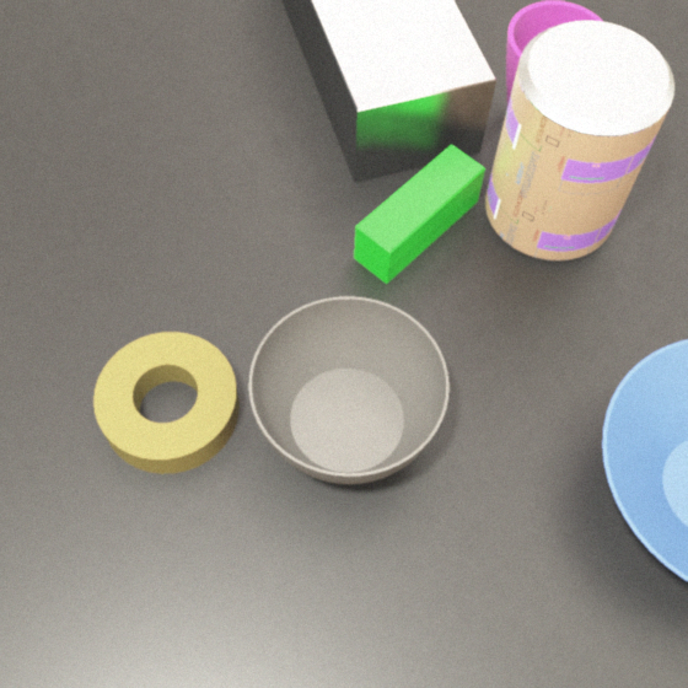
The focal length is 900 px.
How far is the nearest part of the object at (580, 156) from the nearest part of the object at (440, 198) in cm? 0.4
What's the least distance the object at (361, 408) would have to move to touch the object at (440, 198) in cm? 4.0
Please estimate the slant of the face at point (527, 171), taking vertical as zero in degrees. 0
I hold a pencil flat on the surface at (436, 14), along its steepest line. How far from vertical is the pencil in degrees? 90
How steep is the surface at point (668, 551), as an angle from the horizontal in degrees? 43
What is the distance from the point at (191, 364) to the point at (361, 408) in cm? 8.9
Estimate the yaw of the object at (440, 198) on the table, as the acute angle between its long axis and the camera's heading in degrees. 41
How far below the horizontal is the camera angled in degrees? 61
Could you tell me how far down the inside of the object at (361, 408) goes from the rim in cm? 4.2
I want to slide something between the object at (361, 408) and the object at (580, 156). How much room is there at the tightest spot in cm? 9.4
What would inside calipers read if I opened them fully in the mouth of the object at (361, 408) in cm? 9.0
